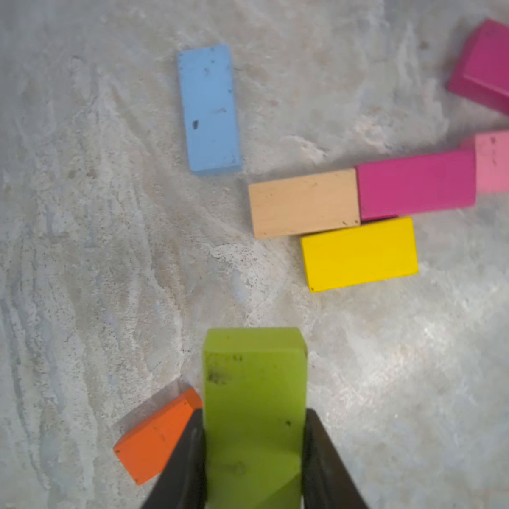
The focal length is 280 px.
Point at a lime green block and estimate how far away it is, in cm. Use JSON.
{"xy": [256, 363], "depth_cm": 7.4}
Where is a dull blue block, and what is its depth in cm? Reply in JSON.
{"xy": [205, 66], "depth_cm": 15.1}
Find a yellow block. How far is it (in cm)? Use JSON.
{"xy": [366, 253], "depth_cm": 15.5}
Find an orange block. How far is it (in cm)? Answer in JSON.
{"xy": [143, 449], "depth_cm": 17.8}
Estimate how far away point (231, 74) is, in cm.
15.2
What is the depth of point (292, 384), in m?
0.075
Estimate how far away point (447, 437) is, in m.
0.178
